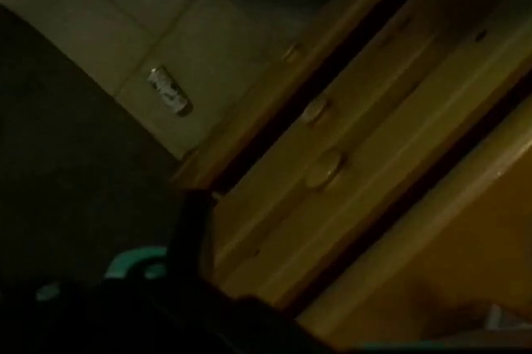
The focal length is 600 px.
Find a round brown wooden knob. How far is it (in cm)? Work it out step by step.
Location: (327, 167)
Endpoints: (307, 187), (341, 152)
Size in pixels = sqrt((341 - 307)^2 + (187 - 152)^2) = 49 px
Actual size: about 4.5 cm
Distance from the camera = focal length * actual size / size in pixels = 600 * 4.5 / 49 = 55.1 cm
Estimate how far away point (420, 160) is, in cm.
46.9
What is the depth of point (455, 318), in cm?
38.8
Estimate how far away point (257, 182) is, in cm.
78.3
